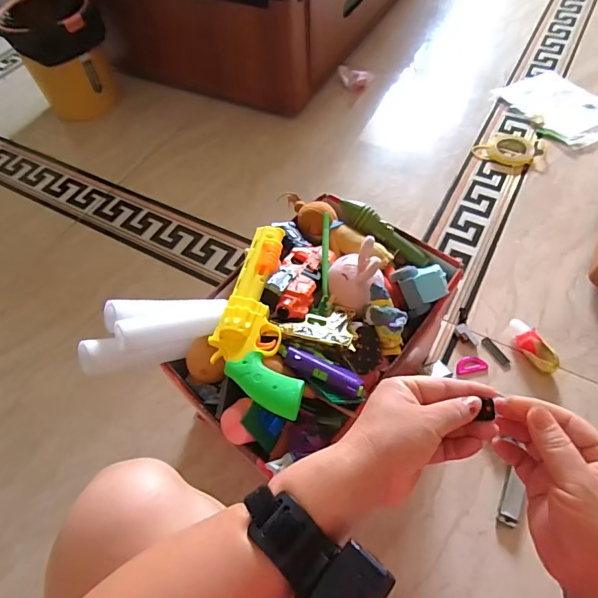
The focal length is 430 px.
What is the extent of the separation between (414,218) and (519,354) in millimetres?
393

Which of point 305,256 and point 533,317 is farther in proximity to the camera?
point 533,317

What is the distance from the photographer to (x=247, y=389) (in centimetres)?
47.9

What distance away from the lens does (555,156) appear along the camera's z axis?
1.145 meters

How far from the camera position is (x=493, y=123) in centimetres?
124.3

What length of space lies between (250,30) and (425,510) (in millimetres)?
1199

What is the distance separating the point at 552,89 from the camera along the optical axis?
4.226ft

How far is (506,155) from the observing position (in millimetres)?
1142

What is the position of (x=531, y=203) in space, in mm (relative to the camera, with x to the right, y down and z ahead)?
(564, -234, 1061)

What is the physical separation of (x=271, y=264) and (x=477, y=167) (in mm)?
809

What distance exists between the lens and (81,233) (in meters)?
1.057

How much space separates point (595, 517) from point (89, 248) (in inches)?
41.01

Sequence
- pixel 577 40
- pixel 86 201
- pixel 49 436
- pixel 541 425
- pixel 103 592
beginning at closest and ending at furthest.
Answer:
pixel 103 592 < pixel 541 425 < pixel 49 436 < pixel 86 201 < pixel 577 40

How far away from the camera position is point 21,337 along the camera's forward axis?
905mm

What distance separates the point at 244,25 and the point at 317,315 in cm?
97.0

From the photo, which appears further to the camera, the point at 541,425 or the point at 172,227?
the point at 172,227

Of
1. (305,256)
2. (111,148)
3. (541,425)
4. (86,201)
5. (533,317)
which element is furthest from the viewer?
(111,148)

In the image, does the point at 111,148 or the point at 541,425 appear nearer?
the point at 541,425

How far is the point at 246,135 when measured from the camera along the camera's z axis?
134.2 centimetres

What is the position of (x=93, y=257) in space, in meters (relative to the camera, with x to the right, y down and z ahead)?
(-0.488, -0.099, 1.000)

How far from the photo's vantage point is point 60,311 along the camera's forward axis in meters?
0.933

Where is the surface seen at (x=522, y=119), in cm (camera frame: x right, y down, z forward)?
(63.4, -51.1, 123.9)

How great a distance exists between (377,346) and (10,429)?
73.3cm
